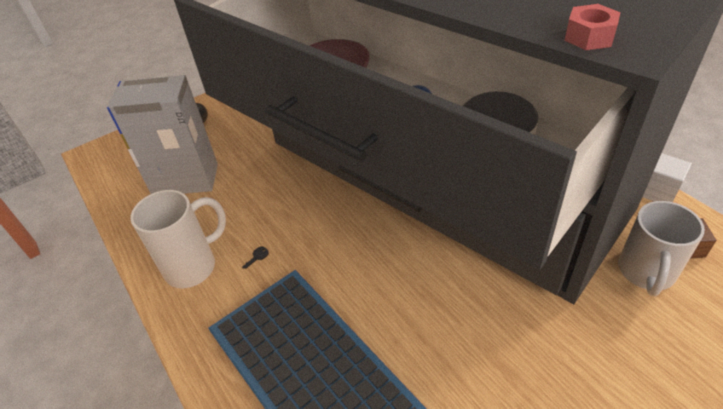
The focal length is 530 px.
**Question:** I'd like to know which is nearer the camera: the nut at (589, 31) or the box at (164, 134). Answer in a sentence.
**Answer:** Comparing the nut at (589, 31) with the box at (164, 134), the nearer to the camera is the nut.

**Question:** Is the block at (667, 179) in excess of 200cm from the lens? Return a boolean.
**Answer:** False

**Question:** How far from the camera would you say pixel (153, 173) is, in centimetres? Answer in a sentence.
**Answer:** As far as I can tell, pixel (153, 173) is 80.1cm from the camera.

